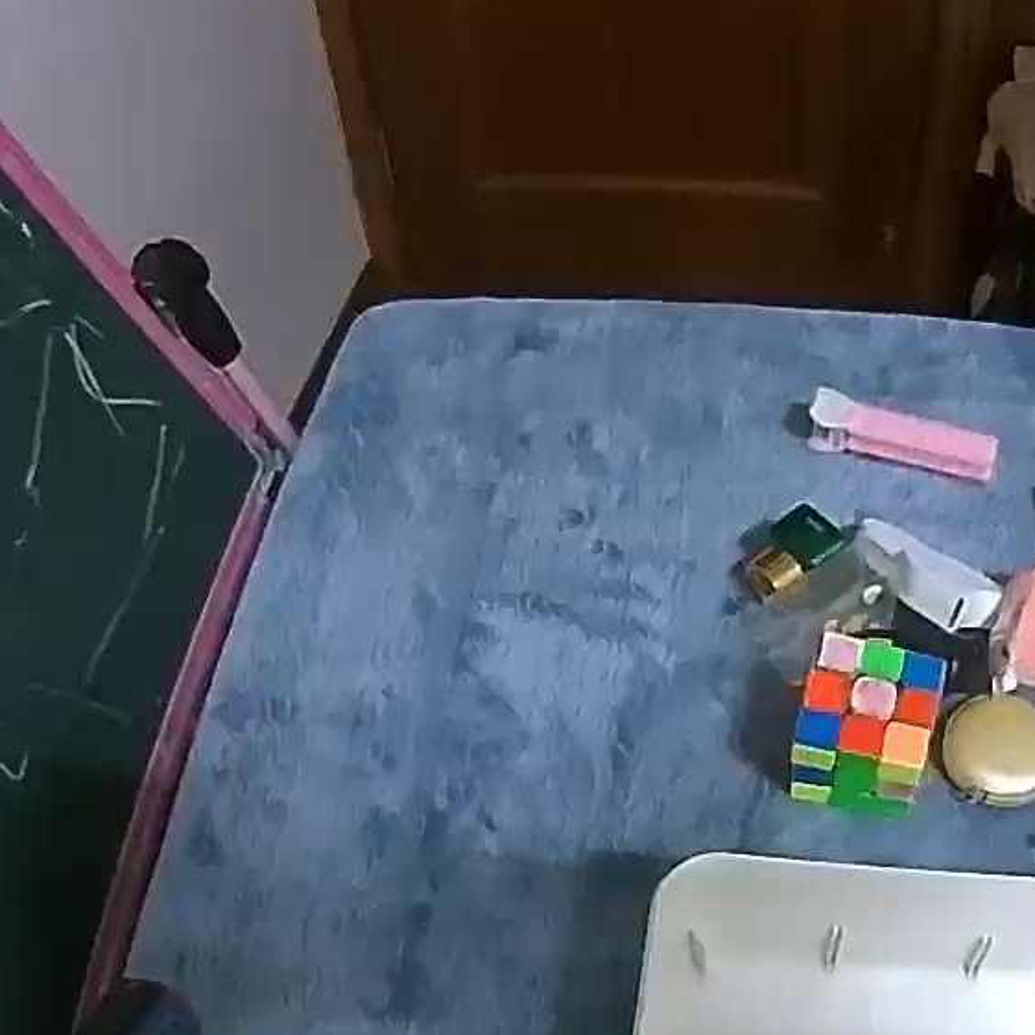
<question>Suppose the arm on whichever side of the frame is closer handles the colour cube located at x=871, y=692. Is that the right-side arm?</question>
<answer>yes</answer>
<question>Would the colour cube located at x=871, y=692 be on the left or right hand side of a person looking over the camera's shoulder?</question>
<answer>right</answer>
